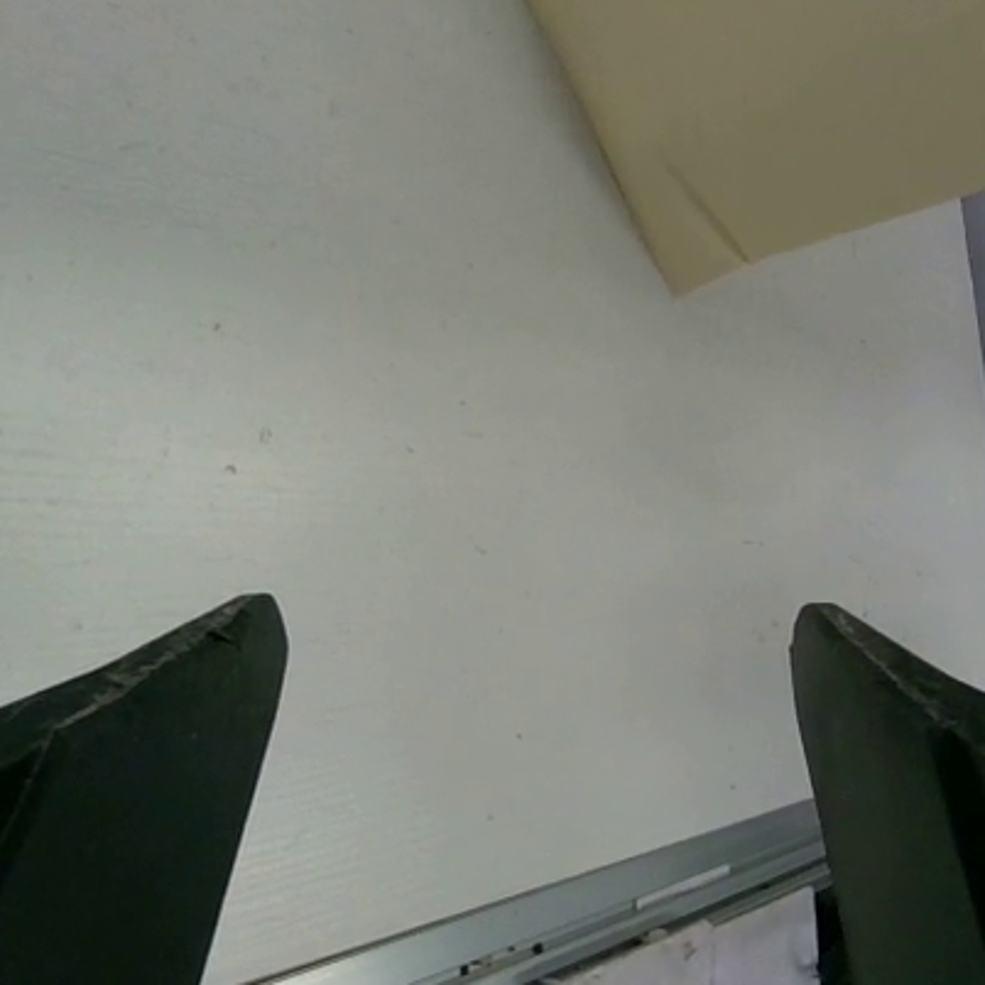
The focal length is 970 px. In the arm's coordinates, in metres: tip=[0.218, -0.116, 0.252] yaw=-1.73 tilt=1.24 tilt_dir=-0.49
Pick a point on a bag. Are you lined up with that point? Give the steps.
Bag: pixel (795, 82)
Spot straight below the gripper: (69, 680)
Error right in the image ≈ 0.240 m
Error up in the image ≈ 0.277 m
Image right, in the arm's axes = (cos(yaw), sin(yaw)) = (cos(-1.73), sin(-1.73)) = (-0.159, -0.987)
Image up, in the arm's axes = (-sin(yaw), cos(yaw)) = (0.987, -0.159)
Move = error right · image right + error up · image up = 0.240 · (-0.159, -0.987) + 0.277 · (0.987, -0.159) = (0.235, -0.281) m
New position = tip + move = (0.218, -0.116) + (0.235, -0.281) = (0.453, -0.397) m
Distance to move = √(0.235² + (-0.281)²) = 0.366 m
Lined up (within 0.02 m)? 0.366 ≥ 0.02, so no
